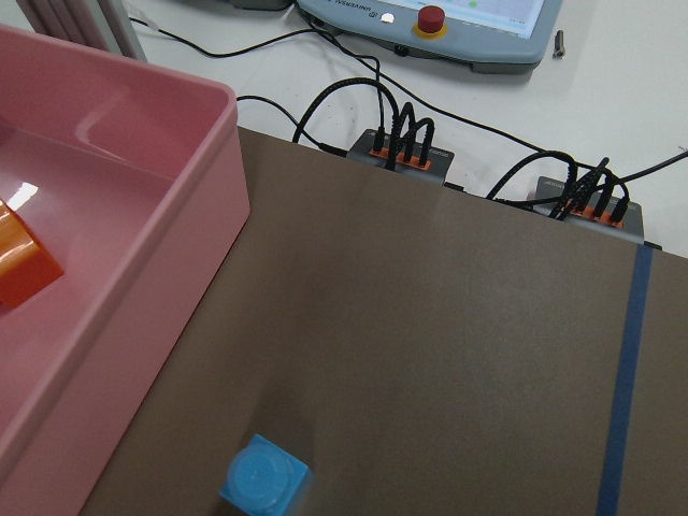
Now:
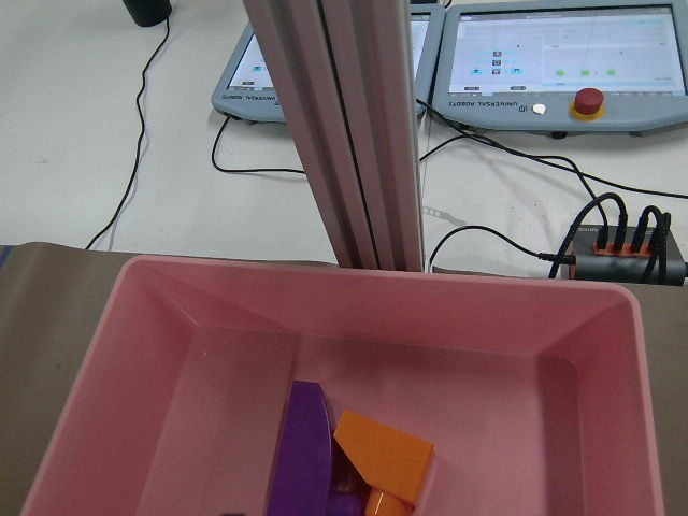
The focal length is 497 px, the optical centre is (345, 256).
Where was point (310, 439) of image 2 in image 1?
out of view
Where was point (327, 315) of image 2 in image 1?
[18, 99]
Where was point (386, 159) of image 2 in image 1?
out of view
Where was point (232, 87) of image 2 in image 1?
out of view
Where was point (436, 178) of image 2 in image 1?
[273, 65]
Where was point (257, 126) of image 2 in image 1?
out of view
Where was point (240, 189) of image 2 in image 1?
hidden
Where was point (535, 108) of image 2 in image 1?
[384, 16]
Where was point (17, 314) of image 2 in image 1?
out of view
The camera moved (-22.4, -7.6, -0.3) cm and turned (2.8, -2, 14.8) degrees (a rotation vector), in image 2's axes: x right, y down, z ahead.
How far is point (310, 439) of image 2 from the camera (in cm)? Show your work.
In image 1: out of view, so can't triangulate
Estimated depth ~ 32.8 cm
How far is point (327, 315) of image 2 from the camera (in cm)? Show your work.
In image 1: (18, 99)
Lens distortion: small
Without the rotation = (18, 99) rotated by (-2.8, 2, -14.8) degrees = (20, 211)
Disparity in x = 20 - 327 = -307 px
Pixels from centre = 20 - 345 = -325 px
Depth = (focal length * move right - pixels from centre * move ahead) / disparity = (497 * (-22.4) - (-325) * (-0.3)) / (-307) = (-11132.8 - 97.5) / (-307) = -11230.3 / (-307) = 36.6 cm
